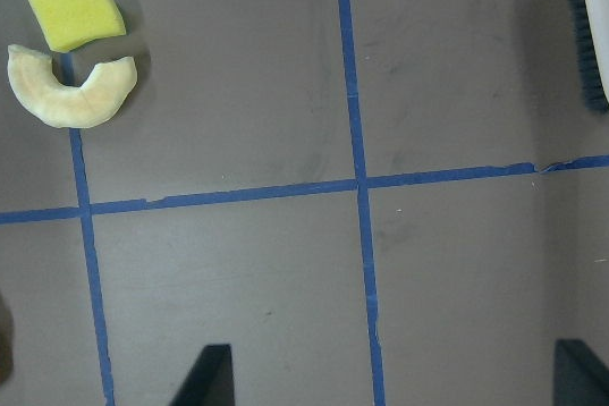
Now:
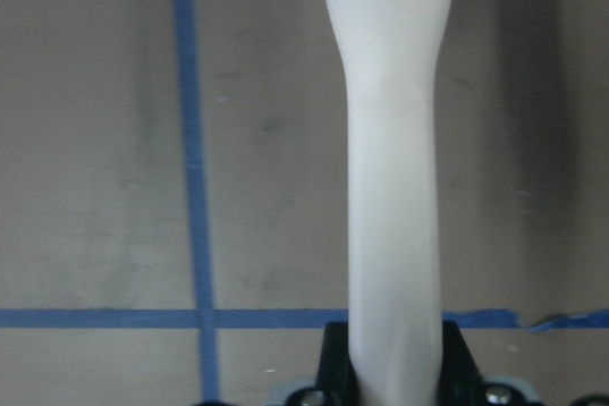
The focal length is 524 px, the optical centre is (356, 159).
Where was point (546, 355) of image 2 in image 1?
[552, 186]
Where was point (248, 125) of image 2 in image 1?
[381, 71]
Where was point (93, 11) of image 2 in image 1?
[290, 12]
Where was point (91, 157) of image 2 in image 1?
[292, 95]
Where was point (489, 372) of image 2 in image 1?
[521, 199]
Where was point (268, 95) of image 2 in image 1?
[391, 53]
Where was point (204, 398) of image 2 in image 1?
[361, 230]
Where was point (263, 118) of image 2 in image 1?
[389, 66]
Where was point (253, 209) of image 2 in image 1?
[386, 118]
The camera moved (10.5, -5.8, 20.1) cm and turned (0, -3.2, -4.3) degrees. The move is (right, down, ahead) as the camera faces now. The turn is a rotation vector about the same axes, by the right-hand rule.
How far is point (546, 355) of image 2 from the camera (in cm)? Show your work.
Same point in image 1: (552, 186)
Lens distortion: small
Corrected for the turn = (552, 186) rotated by (0, 3.2, 4.3) degrees = (583, 203)
Parallax in y = 203 - 355 = -152 px
Pixels from centre = 203 - 159 = 44 px
Depth = (focal length * move down - pixels from centre * move ahead) / parallax = (524 * (-5.8) - 44 * 20.1) / (-152) = (-3039.2 - 884.4) / (-152) = -3923.6 / (-152) = 25.8 cm
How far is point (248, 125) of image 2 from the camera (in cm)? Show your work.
Same point in image 1: (381, 71)
Lens distortion: small
Corrected for the turn = (381, 71) rotated by (0, 3.2, 4.3) degrees = (417, 74)
Parallax in x = 417 - 248 = 169 px
Pixels from centre = 417 - 356 = 61 px
Depth = (focal length * move right - pixels from centre * move ahead) / parallax = (524 * 10.5 - 61 * 20.1) / 169 = (5502 - 1226.1) / 169 = 4275.9 / 169 = 25.3 cm
